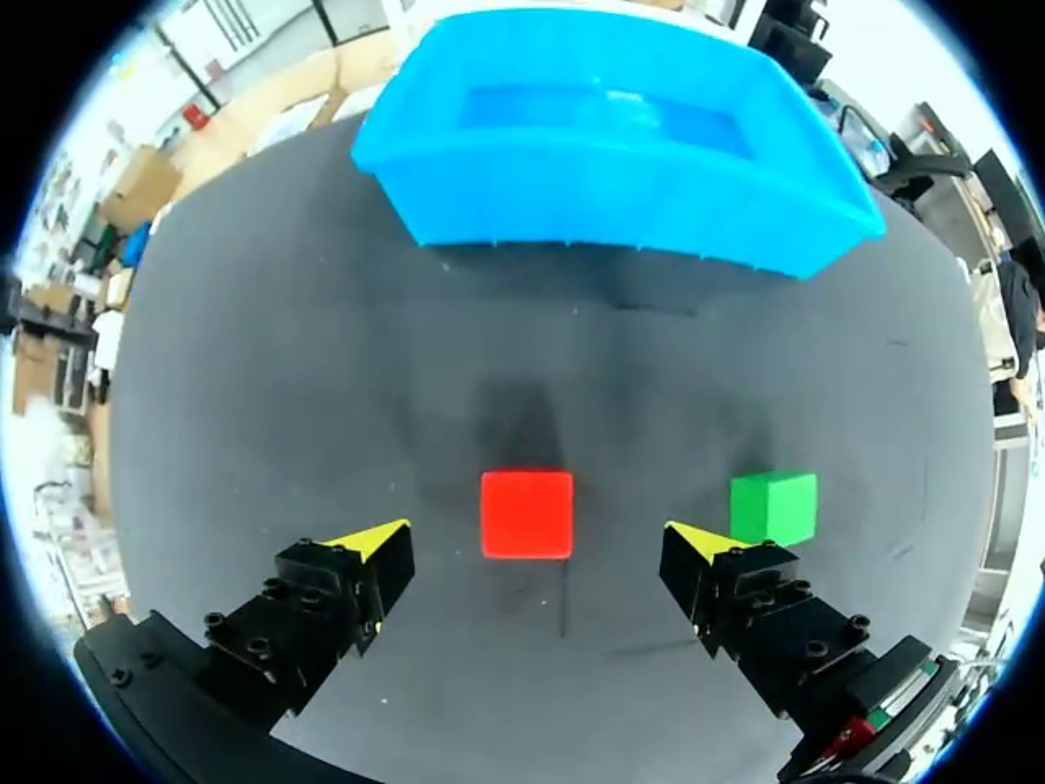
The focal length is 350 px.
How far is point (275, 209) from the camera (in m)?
0.16
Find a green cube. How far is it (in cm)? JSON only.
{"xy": [771, 508], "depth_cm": 10.8}
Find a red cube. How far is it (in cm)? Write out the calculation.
Pixel: (526, 515)
Edges: (480, 515), (573, 515)
Size in pixels = 573 - 480 = 93 px
True size: about 3.0 cm
Depth = focal length * true size / size in pixels = 350 * 3.0 / 93 = 11.3 cm
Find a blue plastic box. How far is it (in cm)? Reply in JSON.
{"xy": [604, 214], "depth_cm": 12.7}
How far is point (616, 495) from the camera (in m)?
0.14
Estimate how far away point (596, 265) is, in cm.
15.0
